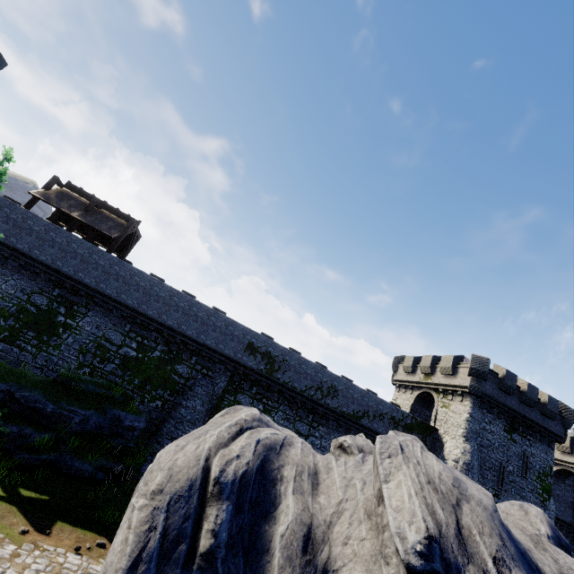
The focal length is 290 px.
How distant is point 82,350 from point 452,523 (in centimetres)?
2233

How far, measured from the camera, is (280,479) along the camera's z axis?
9.30ft

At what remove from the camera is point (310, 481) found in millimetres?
3059

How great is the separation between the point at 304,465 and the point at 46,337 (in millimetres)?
21649

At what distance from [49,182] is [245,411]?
2563 cm

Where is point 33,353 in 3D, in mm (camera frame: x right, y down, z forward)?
(-15766, 4158, 17859)

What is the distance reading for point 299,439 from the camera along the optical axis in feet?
12.0

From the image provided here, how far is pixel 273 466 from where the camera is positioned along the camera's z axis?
2920mm

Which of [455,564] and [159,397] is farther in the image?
[159,397]

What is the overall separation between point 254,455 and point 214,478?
45cm

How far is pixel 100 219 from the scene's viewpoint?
21.4 metres

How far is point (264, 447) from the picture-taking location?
3031 millimetres

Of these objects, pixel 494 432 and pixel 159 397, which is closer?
pixel 159 397

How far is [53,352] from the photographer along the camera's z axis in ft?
59.6

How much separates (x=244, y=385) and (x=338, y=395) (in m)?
7.58

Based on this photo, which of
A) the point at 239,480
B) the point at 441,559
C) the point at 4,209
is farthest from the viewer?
the point at 4,209

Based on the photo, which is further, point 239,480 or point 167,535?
point 239,480

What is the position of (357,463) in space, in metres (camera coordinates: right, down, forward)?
(0.81, 2.02, 3.29)

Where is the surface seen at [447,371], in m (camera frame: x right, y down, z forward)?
(14.75, 7.81, 26.44)

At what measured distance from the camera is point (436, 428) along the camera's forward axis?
82.0ft

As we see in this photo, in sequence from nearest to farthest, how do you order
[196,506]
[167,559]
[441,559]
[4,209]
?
[441,559]
[167,559]
[196,506]
[4,209]

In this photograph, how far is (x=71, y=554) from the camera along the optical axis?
8.42 m

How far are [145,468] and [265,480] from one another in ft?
53.1
